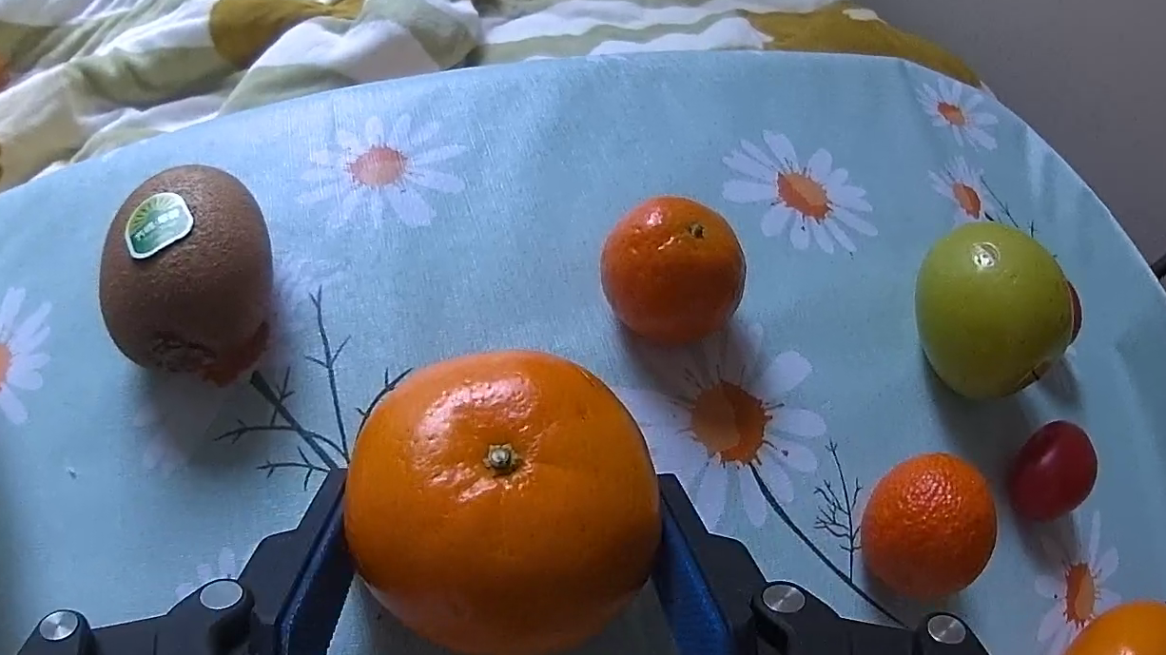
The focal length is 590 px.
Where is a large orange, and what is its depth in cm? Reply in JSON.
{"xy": [500, 502], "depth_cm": 8.4}
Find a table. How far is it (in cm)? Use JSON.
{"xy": [509, 152], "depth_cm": 18.6}
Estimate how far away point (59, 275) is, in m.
0.157
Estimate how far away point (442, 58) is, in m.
0.468
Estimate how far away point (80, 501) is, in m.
0.121
